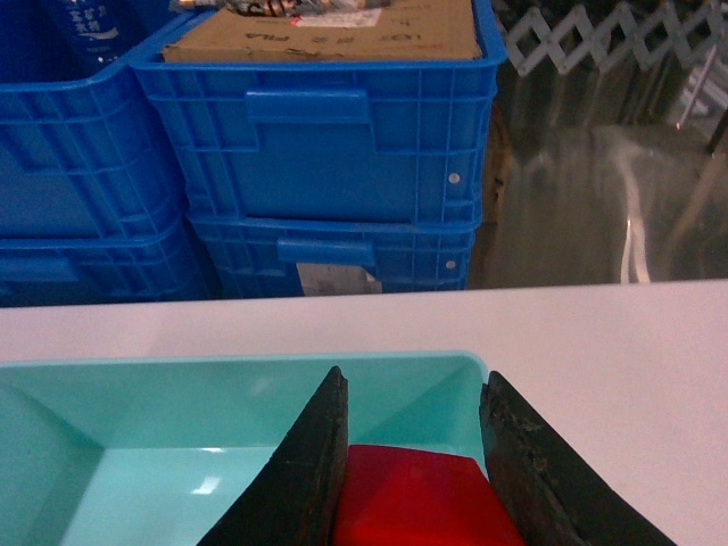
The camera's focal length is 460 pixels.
**Question:** For this photo, is the blue box at (171,444) or the white counter at (637,342) closer to the camera?
**Answer:** blue box

**Question:** For this photo, is the spot at (328,279) or the spot at (496,416) closer to the camera?
**Answer:** spot at (496,416)

**Question:** For this photo, is the spot at (171,96) or the spot at (321,433) closer to the camera?
**Answer:** spot at (321,433)

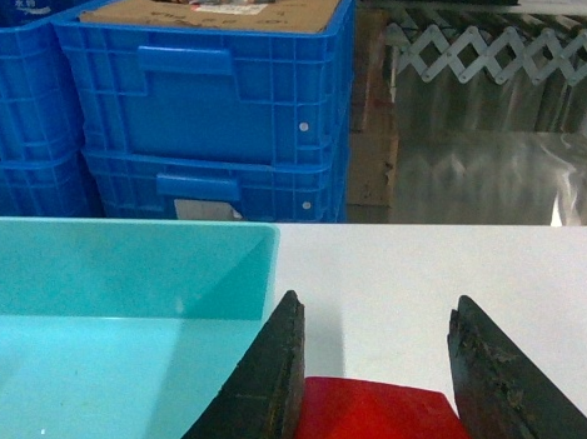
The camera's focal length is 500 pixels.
**Question:** For this photo, is the white tabletop at (571,302) or the spot at (409,402) closer to the camera?
**Answer:** spot at (409,402)

**Question:** For this photo, is the stacked blue crates at (210,94) or the spot at (451,419) closer to the camera?
**Answer:** spot at (451,419)

**Question:** For this photo, is the spot at (229,10) or the spot at (90,315) closer to the camera?
**Answer:** spot at (90,315)

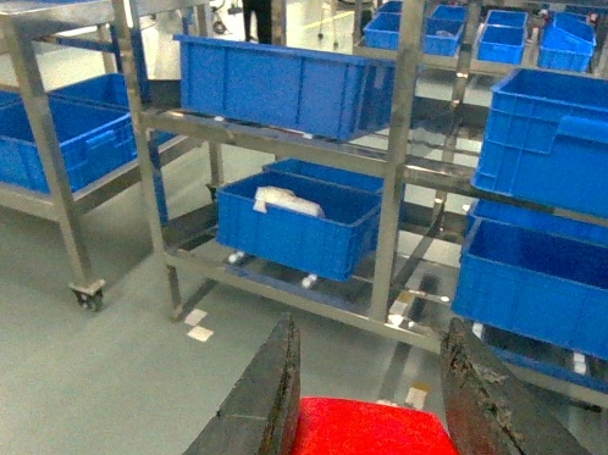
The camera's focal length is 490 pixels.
**Question:** For this photo, is the red block at (370,453) or the spot at (28,150) closer to the camera?
**Answer:** red block at (370,453)

**Question:** For this photo, is the spot at (313,242) or the spot at (490,387) closer to the camera?
**Answer:** spot at (490,387)

**Question:** For this photo, is the spot at (252,428) or the spot at (239,105) closer to the camera?
**Answer:** spot at (252,428)

